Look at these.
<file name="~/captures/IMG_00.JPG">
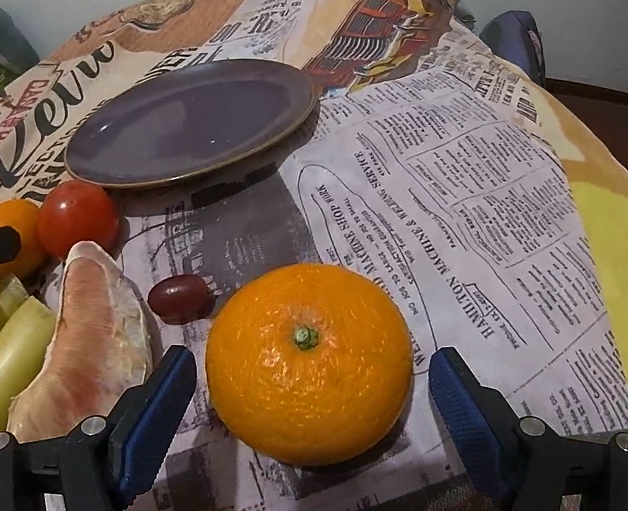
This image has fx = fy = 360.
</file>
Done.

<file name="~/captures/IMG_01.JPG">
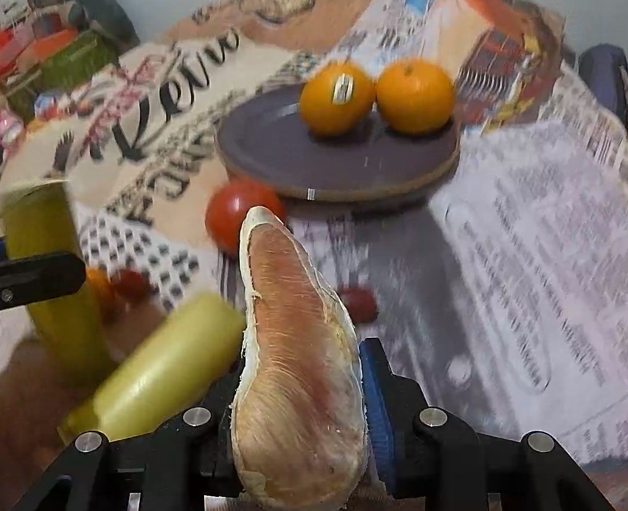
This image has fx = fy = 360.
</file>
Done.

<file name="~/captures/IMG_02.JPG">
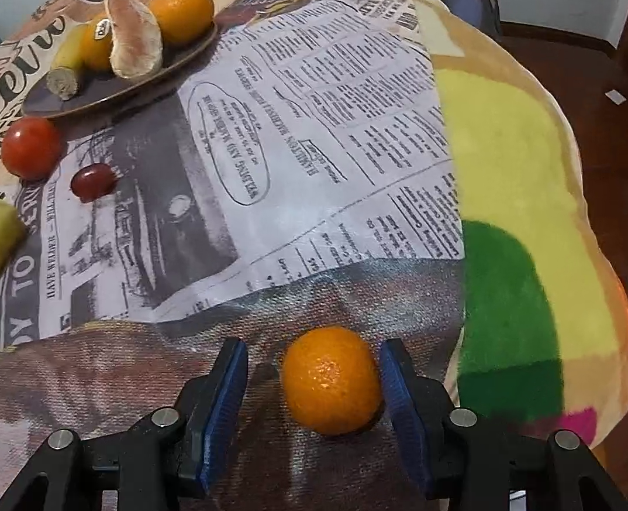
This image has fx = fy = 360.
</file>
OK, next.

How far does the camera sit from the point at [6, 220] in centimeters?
roughly 15.2 cm
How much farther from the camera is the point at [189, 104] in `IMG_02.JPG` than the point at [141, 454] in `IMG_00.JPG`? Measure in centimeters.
15.4 cm
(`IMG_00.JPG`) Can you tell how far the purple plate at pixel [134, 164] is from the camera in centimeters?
roughly 22.2 cm
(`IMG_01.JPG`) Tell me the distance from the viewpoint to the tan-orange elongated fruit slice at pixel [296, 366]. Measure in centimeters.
roughly 8.8 cm
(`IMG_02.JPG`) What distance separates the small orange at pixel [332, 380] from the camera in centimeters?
roughly 10.7 cm
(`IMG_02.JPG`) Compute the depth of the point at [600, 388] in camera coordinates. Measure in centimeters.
roughly 12.8 cm
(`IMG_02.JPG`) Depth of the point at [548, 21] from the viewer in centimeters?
roughly 121.7 cm
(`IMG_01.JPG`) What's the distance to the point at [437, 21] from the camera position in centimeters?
roughly 40.6 cm
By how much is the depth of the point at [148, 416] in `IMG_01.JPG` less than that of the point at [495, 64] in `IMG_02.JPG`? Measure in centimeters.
10.6 cm
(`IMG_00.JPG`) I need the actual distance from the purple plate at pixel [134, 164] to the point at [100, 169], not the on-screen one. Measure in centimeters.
roughly 2.6 cm
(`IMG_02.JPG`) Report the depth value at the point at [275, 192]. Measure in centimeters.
roughly 16.7 cm
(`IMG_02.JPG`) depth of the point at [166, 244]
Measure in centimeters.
roughly 16.3 cm
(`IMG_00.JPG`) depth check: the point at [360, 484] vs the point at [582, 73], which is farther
the point at [582, 73]
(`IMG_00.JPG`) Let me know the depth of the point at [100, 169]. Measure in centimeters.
roughly 21.3 cm
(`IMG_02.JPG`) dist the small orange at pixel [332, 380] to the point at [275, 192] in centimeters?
roughly 9.4 cm
